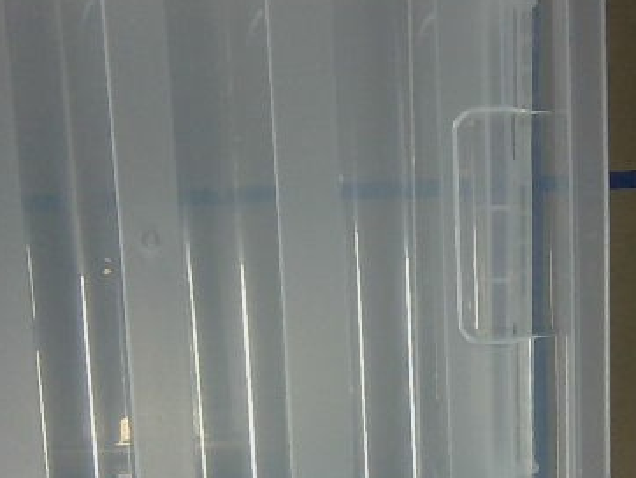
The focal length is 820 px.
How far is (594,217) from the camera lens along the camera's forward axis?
282 mm

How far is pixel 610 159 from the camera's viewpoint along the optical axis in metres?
0.462

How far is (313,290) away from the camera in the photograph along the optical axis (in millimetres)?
309

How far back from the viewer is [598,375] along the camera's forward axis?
281 millimetres

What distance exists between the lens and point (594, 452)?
0.281 meters
